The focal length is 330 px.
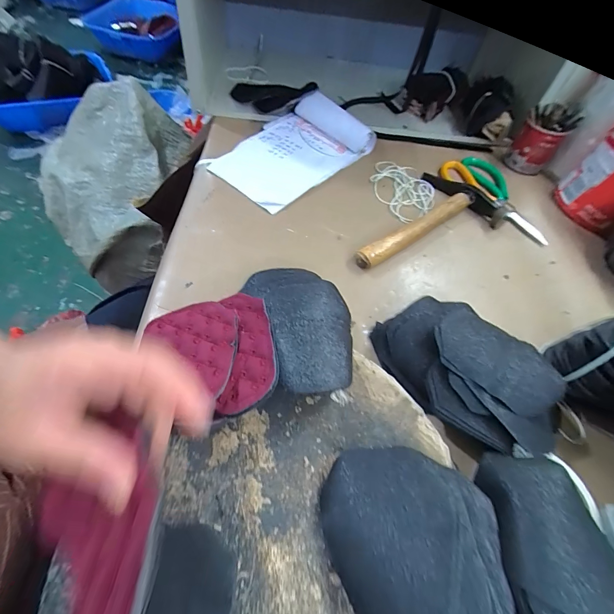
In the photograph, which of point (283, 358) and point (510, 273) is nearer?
point (283, 358)

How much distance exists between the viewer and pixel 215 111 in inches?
20.67

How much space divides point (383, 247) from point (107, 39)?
184.1 centimetres

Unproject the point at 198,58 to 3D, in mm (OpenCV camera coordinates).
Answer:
(-145, -331, 438)

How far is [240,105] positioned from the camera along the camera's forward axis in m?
0.532

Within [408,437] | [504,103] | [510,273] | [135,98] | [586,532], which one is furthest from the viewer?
[135,98]

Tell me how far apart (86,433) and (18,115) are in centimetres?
167.4

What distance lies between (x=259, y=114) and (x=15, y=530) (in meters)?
0.584

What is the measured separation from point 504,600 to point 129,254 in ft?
2.878

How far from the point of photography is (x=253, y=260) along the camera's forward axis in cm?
39.8

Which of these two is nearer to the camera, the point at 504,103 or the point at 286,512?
the point at 286,512

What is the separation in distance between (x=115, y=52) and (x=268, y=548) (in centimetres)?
202.8

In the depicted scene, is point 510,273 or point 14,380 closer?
point 14,380

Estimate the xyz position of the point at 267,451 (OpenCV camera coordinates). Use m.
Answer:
(-0.031, 0.113, 0.257)

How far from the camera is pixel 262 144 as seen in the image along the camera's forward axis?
48.4 centimetres

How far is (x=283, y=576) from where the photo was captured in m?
0.216

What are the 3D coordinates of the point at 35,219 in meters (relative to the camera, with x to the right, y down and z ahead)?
(-0.982, -0.315, 1.187)

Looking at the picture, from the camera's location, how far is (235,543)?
22.2 cm

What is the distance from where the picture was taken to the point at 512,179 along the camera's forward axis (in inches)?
20.53

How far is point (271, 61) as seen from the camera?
57.7cm

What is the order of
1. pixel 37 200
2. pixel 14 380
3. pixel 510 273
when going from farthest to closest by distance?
pixel 37 200
pixel 510 273
pixel 14 380

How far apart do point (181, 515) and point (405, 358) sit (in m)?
0.216

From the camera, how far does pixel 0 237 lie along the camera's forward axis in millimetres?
1114
